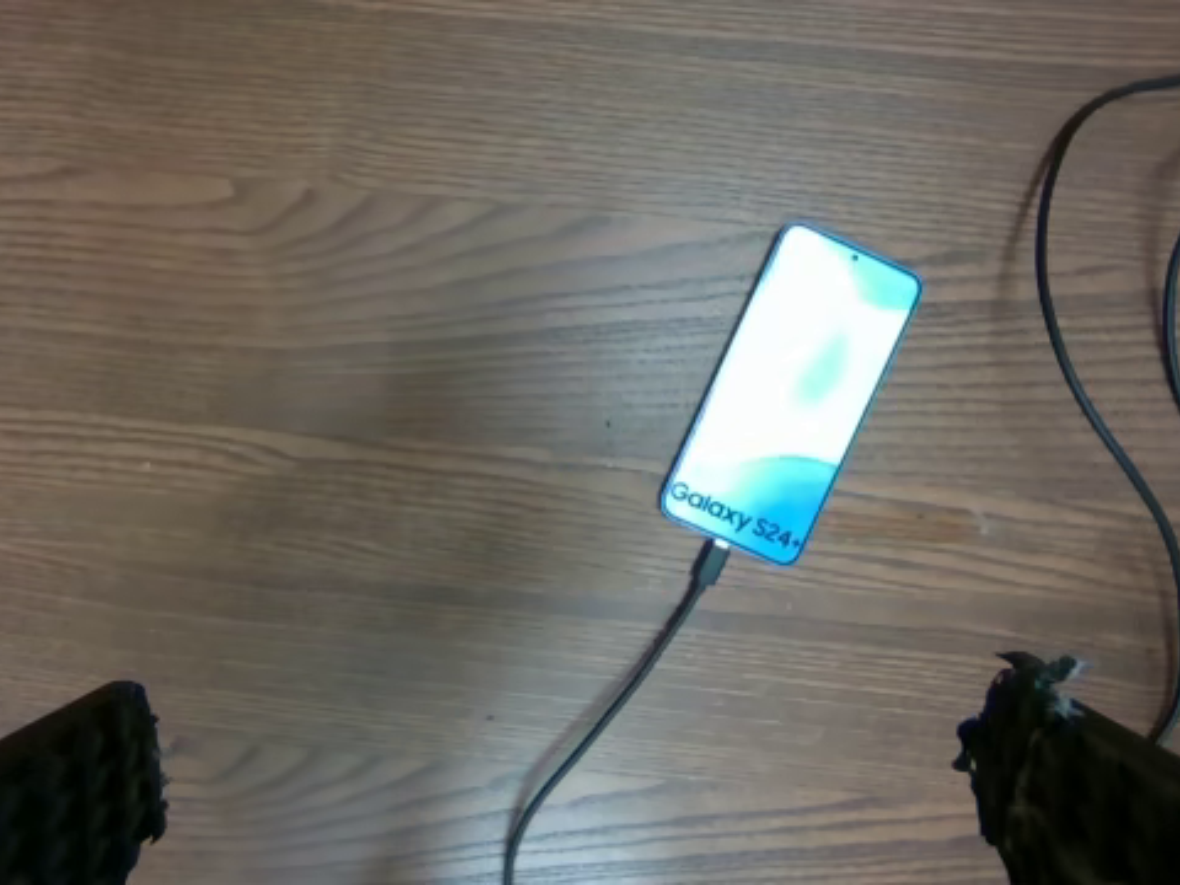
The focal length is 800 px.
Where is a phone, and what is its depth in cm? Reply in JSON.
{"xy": [829, 308], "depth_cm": 38.9}
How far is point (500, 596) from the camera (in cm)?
40.5
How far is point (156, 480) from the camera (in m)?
0.401
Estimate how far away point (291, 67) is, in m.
0.390
